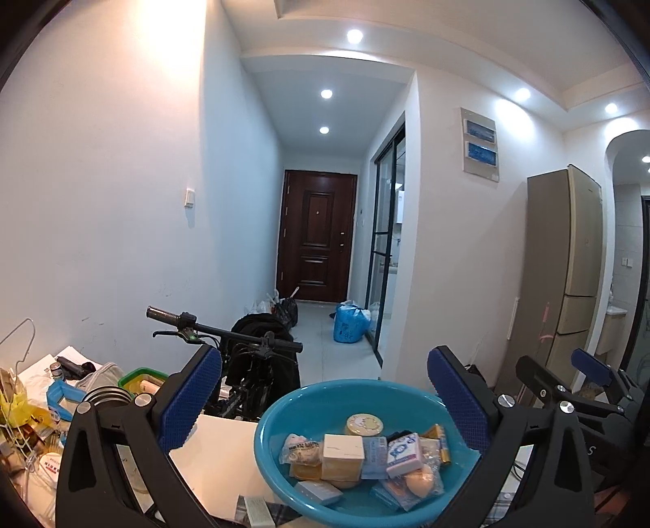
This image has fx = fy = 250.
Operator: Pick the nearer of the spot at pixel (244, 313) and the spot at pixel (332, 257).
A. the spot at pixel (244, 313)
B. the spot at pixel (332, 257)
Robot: A.
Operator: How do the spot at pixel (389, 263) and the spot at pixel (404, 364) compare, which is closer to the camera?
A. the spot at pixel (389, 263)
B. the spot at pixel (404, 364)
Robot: B.
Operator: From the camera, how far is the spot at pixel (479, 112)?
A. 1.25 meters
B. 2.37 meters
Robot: A.
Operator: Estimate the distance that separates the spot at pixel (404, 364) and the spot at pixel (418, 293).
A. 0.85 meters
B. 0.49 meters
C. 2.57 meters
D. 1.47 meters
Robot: B.
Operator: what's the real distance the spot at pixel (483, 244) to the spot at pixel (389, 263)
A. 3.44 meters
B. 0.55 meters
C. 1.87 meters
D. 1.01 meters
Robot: D.
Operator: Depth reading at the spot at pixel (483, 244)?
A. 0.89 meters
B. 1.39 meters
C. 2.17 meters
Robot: B.
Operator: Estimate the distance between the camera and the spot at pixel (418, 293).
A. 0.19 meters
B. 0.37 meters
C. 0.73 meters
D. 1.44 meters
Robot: D.
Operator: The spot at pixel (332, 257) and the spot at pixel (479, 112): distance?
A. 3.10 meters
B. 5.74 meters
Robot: A.
